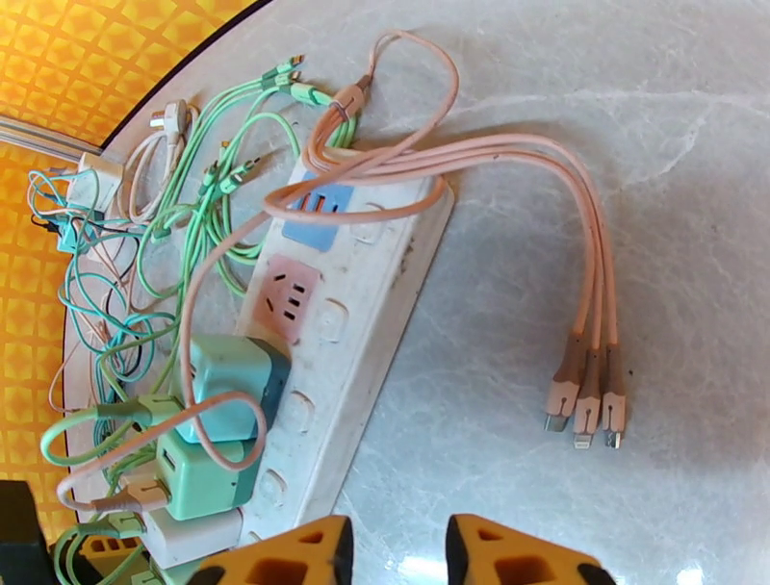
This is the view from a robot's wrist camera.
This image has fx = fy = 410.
1. Toward the green plug at pixel (x=197, y=472), how far does the white power strip at pixel (x=358, y=318) need to go in each camera direction: left/right, up/down, forward/back?
[A] left: 6.8 centimeters, down: 6.4 centimeters and back: 1.2 centimeters
[B] right: 6.8 centimeters, up: 6.4 centimeters and back: 1.2 centimeters
[C] right: 6.8 centimeters, down: 6.4 centimeters and back: 1.2 centimeters
[D] left: 6.8 centimeters, up: 6.4 centimeters and back: 1.2 centimeters
[A]
2. Would a person carrying the teal plug at pixel (x=231, y=374) over to the white power strip at pixel (x=358, y=318) have to move it toward the right or the left side of the photo?
[A] right
[B] left
[A]
3. relative to the green plug at pixel (x=197, y=472), is the teal plug at pixel (x=231, y=374) down or up in the photo
[A] up
[B] down
[A]
